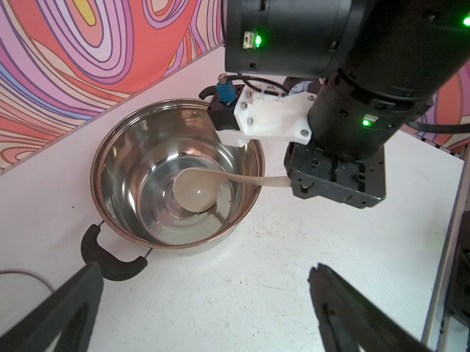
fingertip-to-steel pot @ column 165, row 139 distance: 35.5 cm
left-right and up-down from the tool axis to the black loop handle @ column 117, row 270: 9.9 cm left; 13.1 cm down
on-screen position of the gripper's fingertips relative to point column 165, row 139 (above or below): below
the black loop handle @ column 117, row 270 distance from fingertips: 19.2 cm
